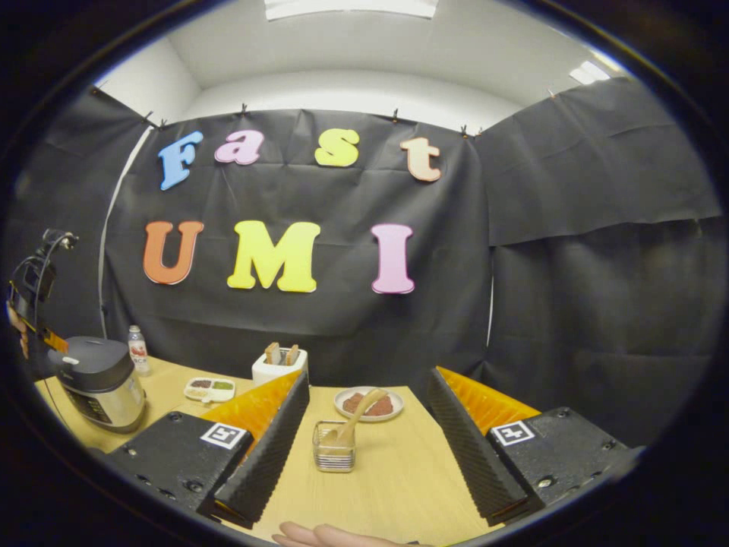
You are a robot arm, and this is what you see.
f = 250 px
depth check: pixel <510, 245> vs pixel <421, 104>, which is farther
pixel <421, 104>

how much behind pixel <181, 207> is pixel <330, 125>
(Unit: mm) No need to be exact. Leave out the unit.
221

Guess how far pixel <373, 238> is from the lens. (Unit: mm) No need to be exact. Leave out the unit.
970

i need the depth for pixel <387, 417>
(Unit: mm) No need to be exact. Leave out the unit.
541

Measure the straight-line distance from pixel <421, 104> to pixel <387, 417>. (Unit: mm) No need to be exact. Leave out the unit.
1823

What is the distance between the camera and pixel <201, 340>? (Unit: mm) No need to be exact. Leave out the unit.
785

